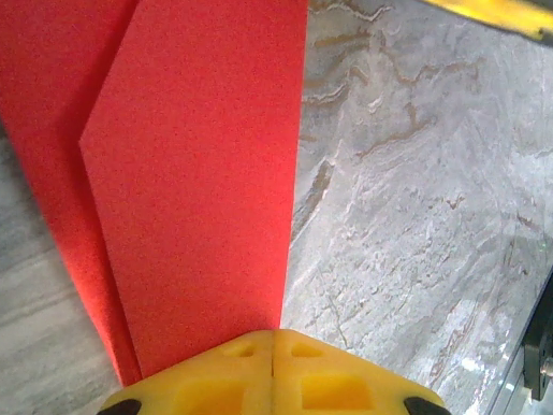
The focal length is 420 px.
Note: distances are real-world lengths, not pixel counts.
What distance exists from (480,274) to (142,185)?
0.604ft

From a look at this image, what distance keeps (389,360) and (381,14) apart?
10.9 centimetres

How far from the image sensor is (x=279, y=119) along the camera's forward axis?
0.082 meters

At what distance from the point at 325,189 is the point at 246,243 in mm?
32

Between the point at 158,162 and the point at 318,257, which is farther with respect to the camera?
the point at 318,257

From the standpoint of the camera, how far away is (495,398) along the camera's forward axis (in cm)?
25.9

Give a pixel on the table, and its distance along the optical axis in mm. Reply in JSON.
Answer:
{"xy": [428, 206], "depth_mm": 149}

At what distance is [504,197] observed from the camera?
8.25 inches

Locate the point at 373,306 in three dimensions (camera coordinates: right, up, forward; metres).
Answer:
(0.030, -0.030, 0.131)

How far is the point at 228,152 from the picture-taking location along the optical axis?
0.074m

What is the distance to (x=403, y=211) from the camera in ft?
0.446

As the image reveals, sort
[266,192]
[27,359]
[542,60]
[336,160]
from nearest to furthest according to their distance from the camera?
[27,359] < [266,192] < [336,160] < [542,60]

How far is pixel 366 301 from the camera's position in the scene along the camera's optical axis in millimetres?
128

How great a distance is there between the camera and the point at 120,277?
0.064 m

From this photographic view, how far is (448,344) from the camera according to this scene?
0.186m

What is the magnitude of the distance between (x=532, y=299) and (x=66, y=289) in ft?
1.015

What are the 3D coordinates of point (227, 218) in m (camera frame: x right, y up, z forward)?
(-0.009, -0.002, 0.077)

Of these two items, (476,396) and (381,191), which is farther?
(476,396)
